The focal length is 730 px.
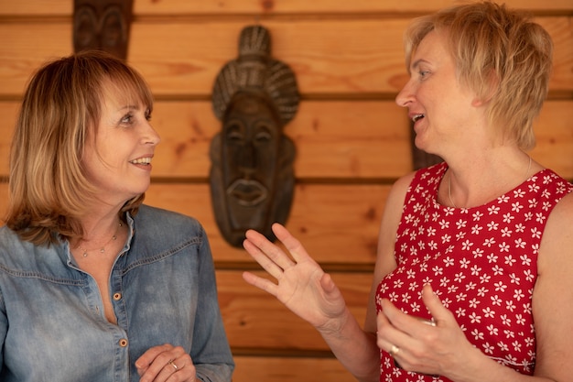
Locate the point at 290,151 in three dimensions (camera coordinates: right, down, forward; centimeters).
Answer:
(1, -13, 233)

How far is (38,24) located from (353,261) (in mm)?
1321

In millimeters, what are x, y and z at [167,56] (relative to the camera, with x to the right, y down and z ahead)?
(-393, -446, 2426)

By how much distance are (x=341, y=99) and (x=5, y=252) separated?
1.22 m

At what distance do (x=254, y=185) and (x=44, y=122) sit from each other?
34.5 inches

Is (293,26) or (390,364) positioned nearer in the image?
(390,364)

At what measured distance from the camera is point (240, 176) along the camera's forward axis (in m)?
2.29

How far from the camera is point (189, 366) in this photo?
4.70 ft

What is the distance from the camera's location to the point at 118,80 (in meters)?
1.55

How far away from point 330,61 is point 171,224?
3.04 ft

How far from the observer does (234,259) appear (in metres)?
2.39

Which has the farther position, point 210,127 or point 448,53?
point 210,127

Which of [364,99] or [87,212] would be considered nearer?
[87,212]

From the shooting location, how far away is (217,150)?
2346 mm

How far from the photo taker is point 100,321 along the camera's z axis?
147 cm

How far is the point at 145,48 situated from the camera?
2.43 metres

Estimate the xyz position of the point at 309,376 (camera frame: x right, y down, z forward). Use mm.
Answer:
(75, 597, 2365)

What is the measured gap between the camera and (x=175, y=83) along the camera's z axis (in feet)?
7.95

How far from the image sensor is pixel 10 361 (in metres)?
1.42

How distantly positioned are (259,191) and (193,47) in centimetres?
54

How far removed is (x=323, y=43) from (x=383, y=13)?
21 cm
